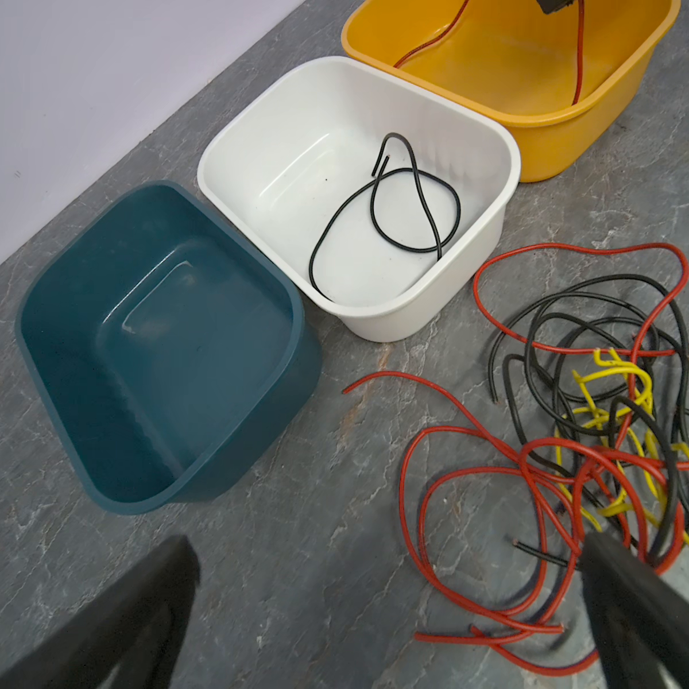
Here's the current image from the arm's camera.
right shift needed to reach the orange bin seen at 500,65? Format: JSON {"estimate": true}
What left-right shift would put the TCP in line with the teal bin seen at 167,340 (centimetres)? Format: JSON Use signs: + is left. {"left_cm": 18.1}
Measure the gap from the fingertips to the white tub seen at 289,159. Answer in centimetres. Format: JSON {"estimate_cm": 36.7}
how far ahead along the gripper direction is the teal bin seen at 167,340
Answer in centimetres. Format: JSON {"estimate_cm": 24.2}
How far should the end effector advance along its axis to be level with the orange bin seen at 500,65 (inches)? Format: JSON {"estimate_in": 14.9}
